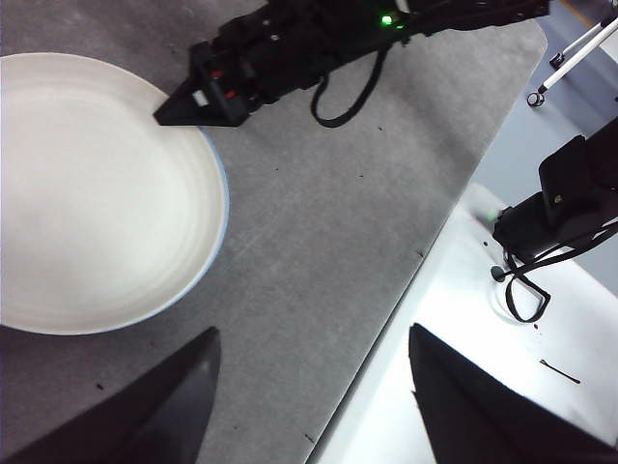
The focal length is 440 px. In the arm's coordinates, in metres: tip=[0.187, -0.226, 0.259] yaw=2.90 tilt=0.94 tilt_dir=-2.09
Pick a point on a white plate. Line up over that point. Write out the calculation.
White plate: pixel (87, 192)
Going straight down, the gripper lands at: (203, 432)
Offset right in the picture ≈ -0.108 m
Offset up in the picture ≈ 0.151 m
Picture right, in the arm's axes = (cos(yaw), sin(yaw)) = (cos(2.90), sin(2.90)) = (-0.971, 0.239)
Picture up, in the arm's axes = (-sin(yaw), cos(yaw)) = (-0.239, -0.971)
Move = offset right · picture right + offset up · picture up = -0.108 · (-0.971, 0.239) + 0.151 · (-0.239, -0.971) = (0.069, -0.172) m
Target = tip + move = (0.187, -0.226) + (0.069, -0.172) = (0.256, -0.398) m
Distance to move = √(0.069² + (-0.172)²) = 0.185 m
Lined up to begin with (within 0.02 m)? 0.185 ≥ 0.02, so no
